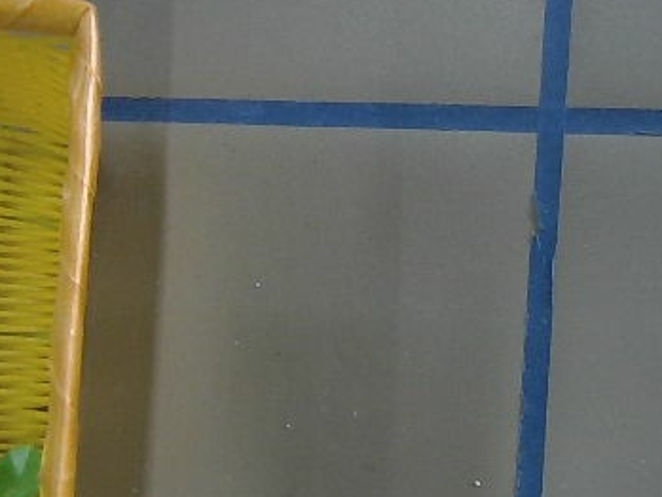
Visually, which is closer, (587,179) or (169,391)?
(587,179)

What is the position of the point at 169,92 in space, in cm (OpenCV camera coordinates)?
(-6.5, -6.3, 37.0)

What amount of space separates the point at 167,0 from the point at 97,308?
0.129m

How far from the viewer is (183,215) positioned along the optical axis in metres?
0.364

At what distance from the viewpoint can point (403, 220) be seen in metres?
0.342

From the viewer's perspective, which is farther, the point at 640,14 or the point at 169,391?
the point at 169,391

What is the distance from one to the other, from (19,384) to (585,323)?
228 millimetres

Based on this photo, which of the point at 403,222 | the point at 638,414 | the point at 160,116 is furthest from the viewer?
the point at 160,116

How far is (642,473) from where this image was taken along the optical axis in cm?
31.4

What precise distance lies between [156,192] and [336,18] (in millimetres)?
101

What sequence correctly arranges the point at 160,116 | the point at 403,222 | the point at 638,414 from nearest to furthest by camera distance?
the point at 638,414 < the point at 403,222 < the point at 160,116

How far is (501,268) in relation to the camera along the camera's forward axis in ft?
1.089

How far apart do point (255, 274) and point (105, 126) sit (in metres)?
0.088

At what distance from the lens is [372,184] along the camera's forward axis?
1.136 feet

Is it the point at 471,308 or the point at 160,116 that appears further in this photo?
the point at 160,116

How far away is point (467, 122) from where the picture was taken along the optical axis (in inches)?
13.34

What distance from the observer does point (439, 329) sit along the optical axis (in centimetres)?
33.6

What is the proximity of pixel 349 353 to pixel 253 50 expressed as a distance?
128 mm

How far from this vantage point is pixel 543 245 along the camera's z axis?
0.329 meters

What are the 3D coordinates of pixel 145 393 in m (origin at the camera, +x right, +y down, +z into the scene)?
(-0.074, 0.059, 0.363)

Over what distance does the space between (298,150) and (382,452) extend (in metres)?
0.123

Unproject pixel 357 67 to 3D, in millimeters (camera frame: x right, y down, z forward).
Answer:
(11, -71, 351)

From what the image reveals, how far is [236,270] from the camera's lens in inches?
14.05
